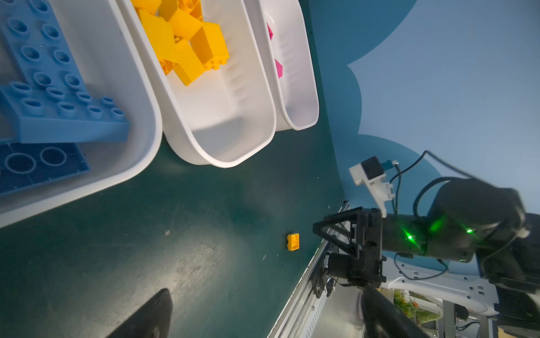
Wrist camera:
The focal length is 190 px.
From the camera's view, to catch the yellow brick at (207,41) before it topples sideways into the blue brick at (49,116), put the support on its right or left side?
1. right
2. left
Answer: 2
If the column index for the yellow brick at (207,41) were accidentally copied from the blue brick at (49,116), would it be too small or too large, with columns numbered left to right?
1. too large
2. too small
Answer: 2
